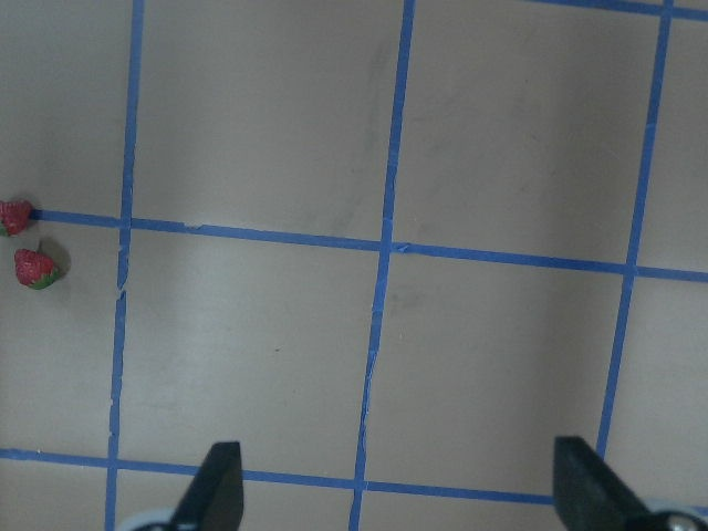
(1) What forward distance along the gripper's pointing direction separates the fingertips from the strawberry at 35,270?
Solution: Close to 292 millimeters.
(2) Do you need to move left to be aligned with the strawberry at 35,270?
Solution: yes
